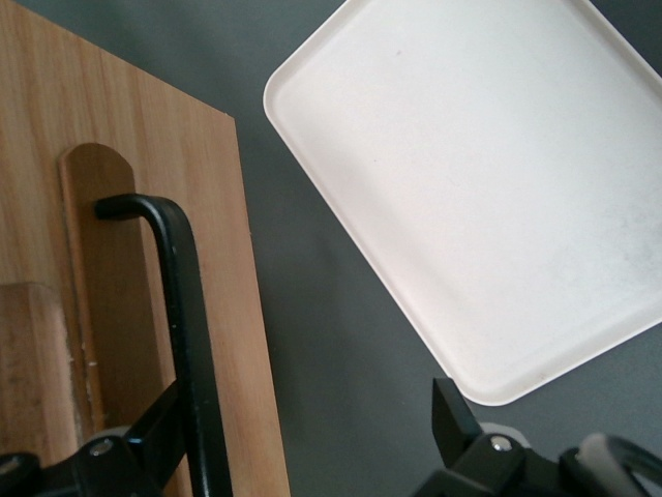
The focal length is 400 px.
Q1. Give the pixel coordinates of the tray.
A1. column 467, row 185

